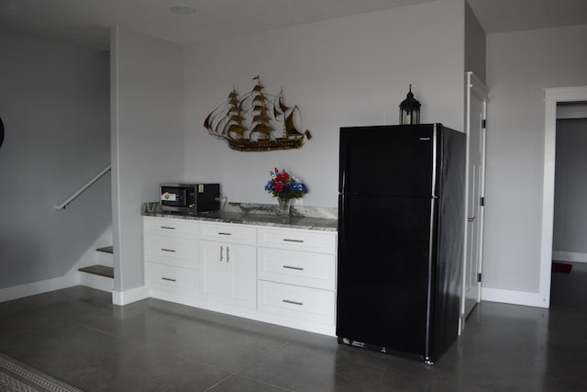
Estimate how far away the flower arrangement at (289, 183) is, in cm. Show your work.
Edge pixels: (270, 171), (306, 194)
Physical size ≈ 38.1 cm
Size in the image = sqrt((306 - 270)^2 + (194 - 171)^2) = 43 px
Focal length ≈ 460 px
Depth = focal length * physical size / size in the image = 460 * 38.1 / 43 = 407.6 cm
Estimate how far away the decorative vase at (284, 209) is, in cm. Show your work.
Edge pixels: (284, 198), (284, 217)
Physical size ≈ 16.7 cm
Size in the image = 217 - 198 = 19 px
Depth = focal length * physical size / size in the image = 460 * 16.7 / 19 = 404.3 cm
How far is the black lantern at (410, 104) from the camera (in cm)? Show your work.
Edge pixels: (409, 84), (409, 124)
Physical size ≈ 30.7 cm
Size in the image = 124 - 84 = 40 px
Depth = focal length * physical size / size in the image = 460 * 30.7 / 40 = 353.1 cm
